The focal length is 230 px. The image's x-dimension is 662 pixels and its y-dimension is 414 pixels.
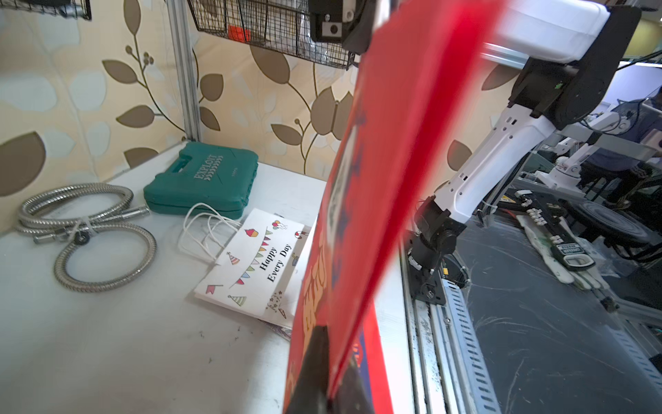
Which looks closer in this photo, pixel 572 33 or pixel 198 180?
pixel 572 33

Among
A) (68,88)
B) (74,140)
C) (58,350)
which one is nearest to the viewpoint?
(58,350)

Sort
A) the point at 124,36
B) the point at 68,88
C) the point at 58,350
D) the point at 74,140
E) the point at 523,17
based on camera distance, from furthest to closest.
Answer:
the point at 124,36 > the point at 74,140 > the point at 68,88 > the point at 58,350 > the point at 523,17

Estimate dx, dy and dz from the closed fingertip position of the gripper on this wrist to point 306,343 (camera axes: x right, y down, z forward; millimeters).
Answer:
(-13, 18, 28)

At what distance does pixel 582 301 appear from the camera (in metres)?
0.549

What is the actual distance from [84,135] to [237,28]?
1.293ft

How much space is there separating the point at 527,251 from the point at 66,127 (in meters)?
1.142

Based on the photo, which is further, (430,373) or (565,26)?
(430,373)

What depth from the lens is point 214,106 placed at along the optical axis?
0.763m

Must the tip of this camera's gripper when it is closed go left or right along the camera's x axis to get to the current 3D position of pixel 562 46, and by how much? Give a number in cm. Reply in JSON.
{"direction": "right", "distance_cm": 28.3}

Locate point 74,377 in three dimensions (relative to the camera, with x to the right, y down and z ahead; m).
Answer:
(-0.301, 0.189, 0.271)

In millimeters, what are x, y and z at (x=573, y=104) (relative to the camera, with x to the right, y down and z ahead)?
(326, -128, 310)

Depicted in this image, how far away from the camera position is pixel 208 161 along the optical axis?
22.78 inches

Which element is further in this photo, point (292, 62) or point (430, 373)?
point (292, 62)

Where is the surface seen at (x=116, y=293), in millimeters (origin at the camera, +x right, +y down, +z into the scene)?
(-325, 123, 351)

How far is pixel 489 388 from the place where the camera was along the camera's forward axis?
1.167ft

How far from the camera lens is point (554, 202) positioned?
800 millimetres

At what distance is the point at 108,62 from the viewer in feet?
1.656

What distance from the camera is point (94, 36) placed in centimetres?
47.0

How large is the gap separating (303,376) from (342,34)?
0.218 meters

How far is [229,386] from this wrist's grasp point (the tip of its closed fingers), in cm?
28.9

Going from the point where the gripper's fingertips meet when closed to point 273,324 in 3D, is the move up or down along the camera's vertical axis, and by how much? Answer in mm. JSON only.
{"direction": "down", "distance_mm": 123}

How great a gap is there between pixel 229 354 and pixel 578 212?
1.651 meters

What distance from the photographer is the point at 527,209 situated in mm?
758

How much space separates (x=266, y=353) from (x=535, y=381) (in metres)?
0.437

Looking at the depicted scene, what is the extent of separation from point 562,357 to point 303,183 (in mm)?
662

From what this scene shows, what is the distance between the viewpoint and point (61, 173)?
0.466 meters
